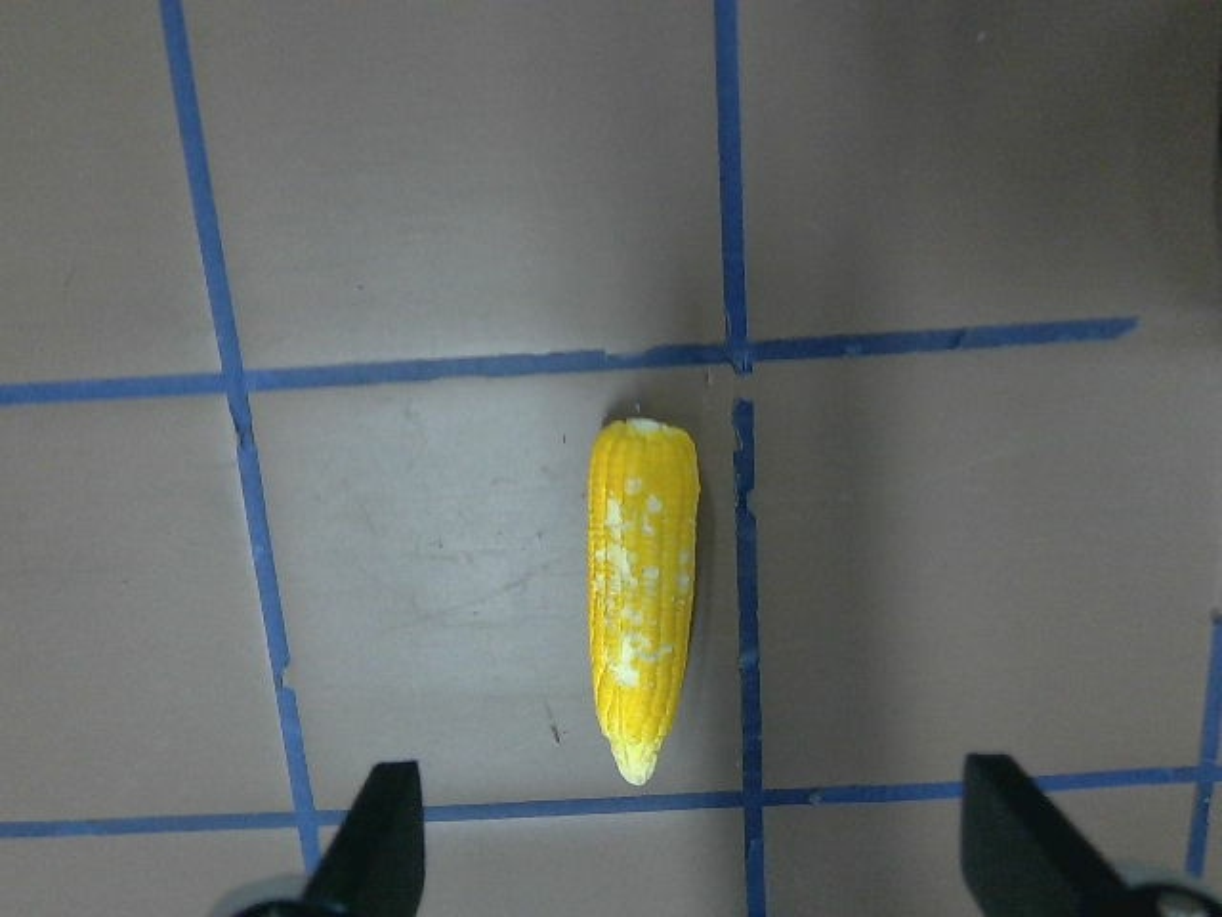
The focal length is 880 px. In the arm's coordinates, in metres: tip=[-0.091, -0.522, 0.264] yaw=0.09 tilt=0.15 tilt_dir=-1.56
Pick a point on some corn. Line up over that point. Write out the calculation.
Corn: at (642, 463)
Where the gripper would land: (651, 465)
Error right in the picture: about -0.004 m
Error up in the picture: about 0.001 m
Picture right, in the arm's axes = (cos(yaw), sin(yaw)) = (cos(0.09), sin(0.09)) = (0.996, 0.090)
Picture up, in the arm's axes = (-sin(yaw), cos(yaw)) = (-0.090, 0.996)
Move = error right * picture right + error up * picture up = -0.004 * (0.996, 0.090) + 0.001 * (-0.090, 0.996) = (-0.004, 0.001) m
Target = tip + move = (-0.091, -0.522) + (-0.004, 0.001) = (-0.095, -0.521) m
Length of the move = sqrt((-0.004)^2 + 0.001^2) = 0.004 m
Already lined up (within 0.02 m)? 0.004 < 0.02, so yes
